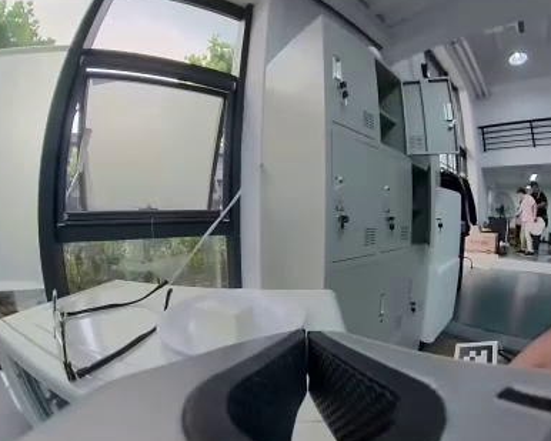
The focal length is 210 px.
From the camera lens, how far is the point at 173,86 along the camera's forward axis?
3.463 ft

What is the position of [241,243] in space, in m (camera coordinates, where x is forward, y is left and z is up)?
(1.168, 0.183, -0.124)

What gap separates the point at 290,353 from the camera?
8.4 cm

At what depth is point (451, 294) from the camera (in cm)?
122.2

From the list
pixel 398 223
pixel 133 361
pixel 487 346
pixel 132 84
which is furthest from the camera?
pixel 132 84

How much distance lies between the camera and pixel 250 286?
108.7 centimetres

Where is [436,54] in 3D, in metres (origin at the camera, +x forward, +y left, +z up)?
(3.269, -3.394, 3.717)

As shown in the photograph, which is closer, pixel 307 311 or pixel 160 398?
pixel 160 398

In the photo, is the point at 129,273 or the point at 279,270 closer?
the point at 279,270

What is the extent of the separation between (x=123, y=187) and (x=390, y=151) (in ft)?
4.470

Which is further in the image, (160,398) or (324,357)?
(324,357)

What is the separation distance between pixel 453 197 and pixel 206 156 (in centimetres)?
165.1

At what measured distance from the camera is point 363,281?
720 millimetres

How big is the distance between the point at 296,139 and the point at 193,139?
77.4cm

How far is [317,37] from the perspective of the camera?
625 millimetres

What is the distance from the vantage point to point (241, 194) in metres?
1.155

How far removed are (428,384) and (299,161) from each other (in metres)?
0.723

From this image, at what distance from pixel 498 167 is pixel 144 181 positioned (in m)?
6.041

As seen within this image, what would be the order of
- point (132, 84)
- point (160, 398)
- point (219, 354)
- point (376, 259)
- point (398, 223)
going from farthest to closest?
point (132, 84) → point (398, 223) → point (376, 259) → point (219, 354) → point (160, 398)

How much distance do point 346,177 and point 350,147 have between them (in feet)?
0.357

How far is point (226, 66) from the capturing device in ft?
4.113

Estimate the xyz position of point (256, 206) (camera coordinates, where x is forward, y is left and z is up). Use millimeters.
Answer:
(1008, 91, 67)

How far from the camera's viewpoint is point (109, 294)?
28.6cm
